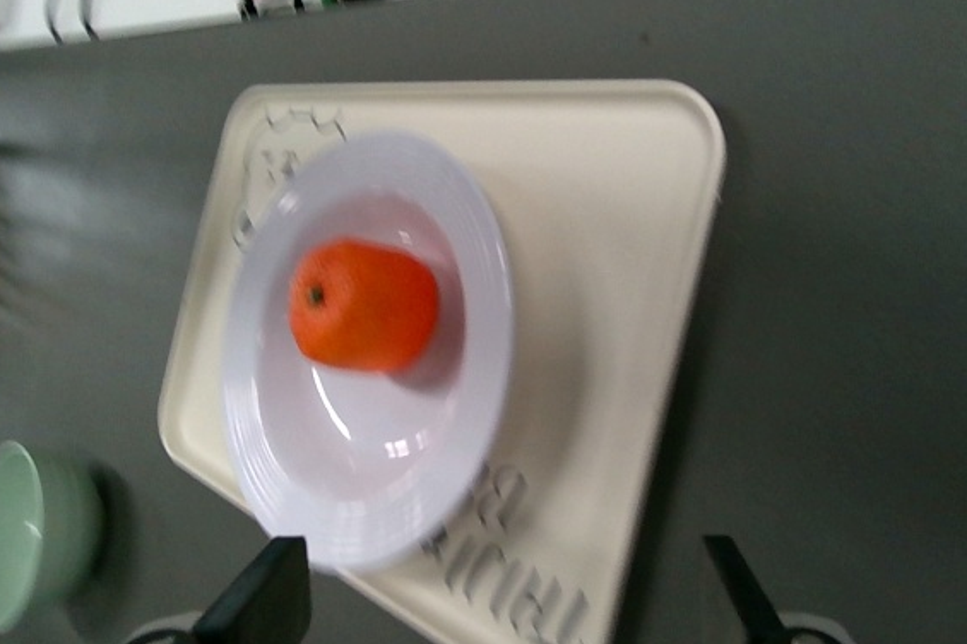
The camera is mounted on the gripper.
If the fingers spread to 0.053 m, is the orange near (363, 297) narrow enough for them?
[A] No
[B] Yes
-> A
Compared to the orange near (363, 297), is the plate near (355, 463) down or up on screen?
[A] up
[B] down
-> B
